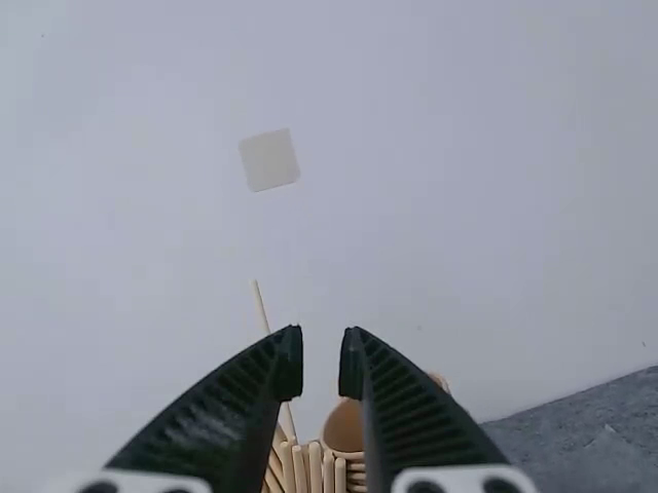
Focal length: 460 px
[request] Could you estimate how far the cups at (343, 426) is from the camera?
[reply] approx. 27.3 centimeters
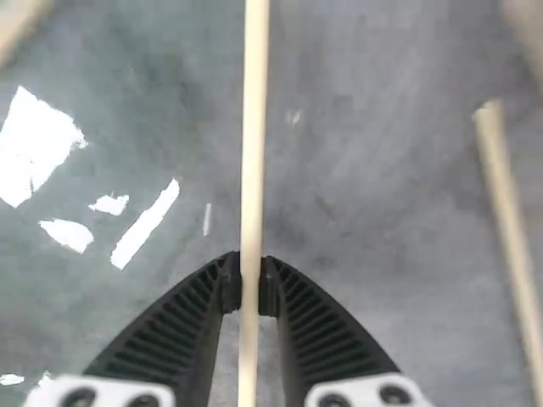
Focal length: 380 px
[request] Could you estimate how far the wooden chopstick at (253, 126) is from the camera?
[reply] approx. 11.4 centimeters
